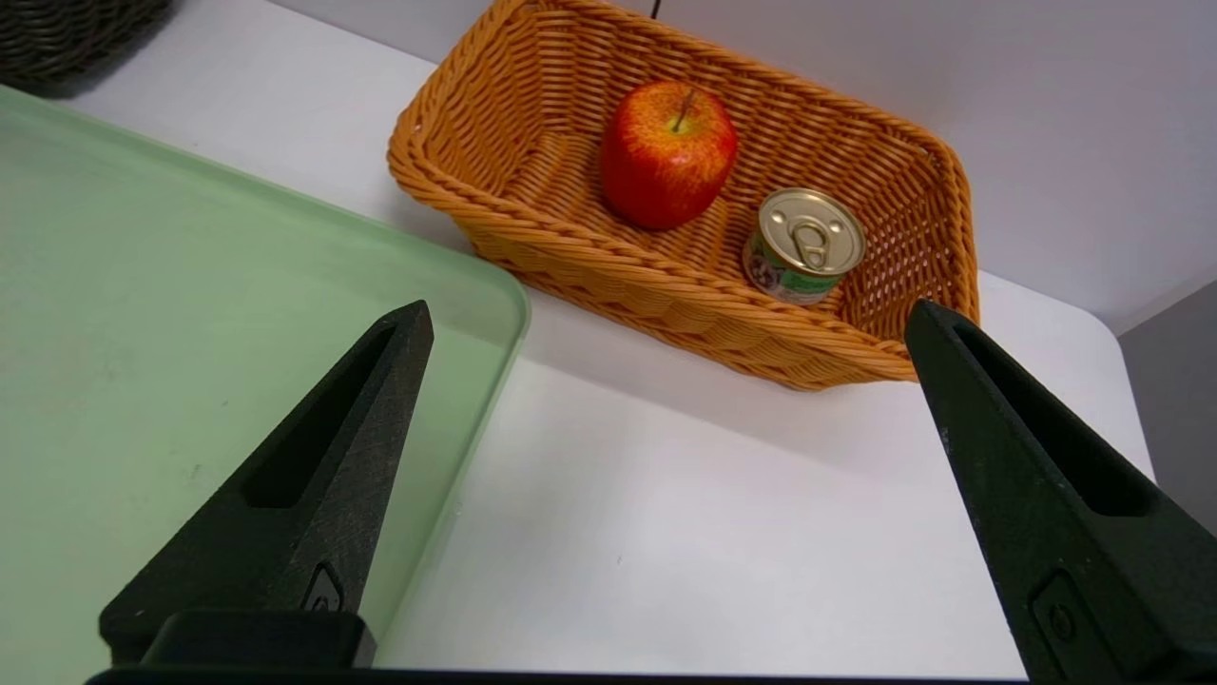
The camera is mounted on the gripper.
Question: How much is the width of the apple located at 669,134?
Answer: 0.073 m

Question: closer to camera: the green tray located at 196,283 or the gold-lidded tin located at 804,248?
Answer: the green tray

